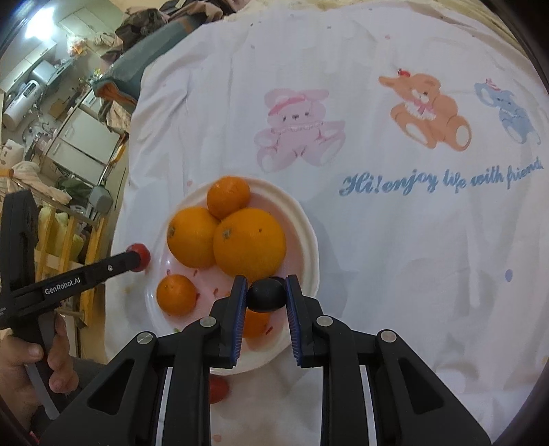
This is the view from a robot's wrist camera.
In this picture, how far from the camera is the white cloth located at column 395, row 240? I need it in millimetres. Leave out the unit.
145

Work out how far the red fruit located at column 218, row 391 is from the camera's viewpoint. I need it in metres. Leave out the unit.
0.153

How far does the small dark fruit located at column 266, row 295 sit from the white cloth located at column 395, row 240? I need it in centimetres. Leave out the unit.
11.0

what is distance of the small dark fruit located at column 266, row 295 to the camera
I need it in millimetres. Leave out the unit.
111

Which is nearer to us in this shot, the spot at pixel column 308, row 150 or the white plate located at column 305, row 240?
white plate located at column 305, row 240

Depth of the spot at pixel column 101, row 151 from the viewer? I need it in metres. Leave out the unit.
1.789

